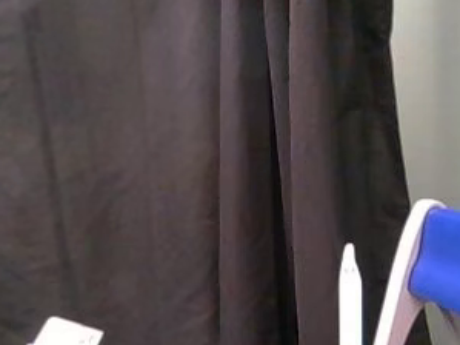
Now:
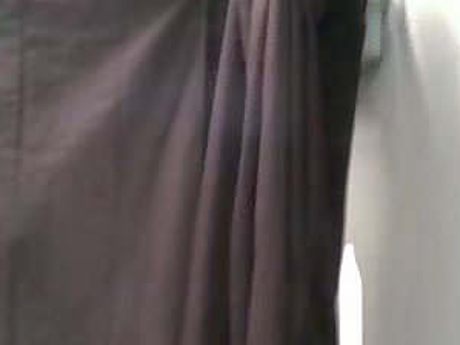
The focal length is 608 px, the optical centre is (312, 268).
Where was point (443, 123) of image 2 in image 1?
out of view
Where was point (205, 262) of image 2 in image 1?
[235, 5]
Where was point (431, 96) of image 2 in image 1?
out of view
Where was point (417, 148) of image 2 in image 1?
out of view
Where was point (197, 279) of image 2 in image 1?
[228, 27]
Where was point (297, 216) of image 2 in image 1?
out of view
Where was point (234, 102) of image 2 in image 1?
out of view
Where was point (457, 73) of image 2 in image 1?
out of view
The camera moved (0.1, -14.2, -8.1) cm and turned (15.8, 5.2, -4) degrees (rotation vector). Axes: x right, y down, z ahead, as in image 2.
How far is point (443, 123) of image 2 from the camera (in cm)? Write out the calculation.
Same point in image 1: out of view, so can't triangulate
Depth ≈ 111.1 cm
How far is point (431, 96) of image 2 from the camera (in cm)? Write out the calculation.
Same point in image 1: out of view, so can't triangulate
Depth ≈ 115.2 cm
